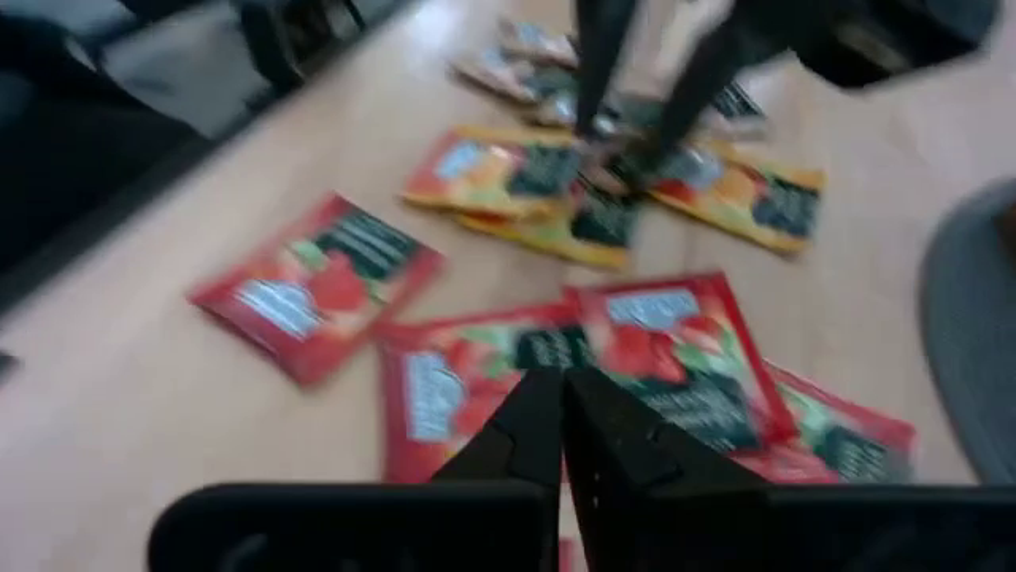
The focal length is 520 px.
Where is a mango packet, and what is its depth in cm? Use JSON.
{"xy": [496, 172], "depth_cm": 24.7}
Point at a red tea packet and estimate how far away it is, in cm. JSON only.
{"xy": [862, 442], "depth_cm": 16.8}
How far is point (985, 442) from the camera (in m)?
0.173
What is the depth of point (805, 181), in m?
0.263
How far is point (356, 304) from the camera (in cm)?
19.8
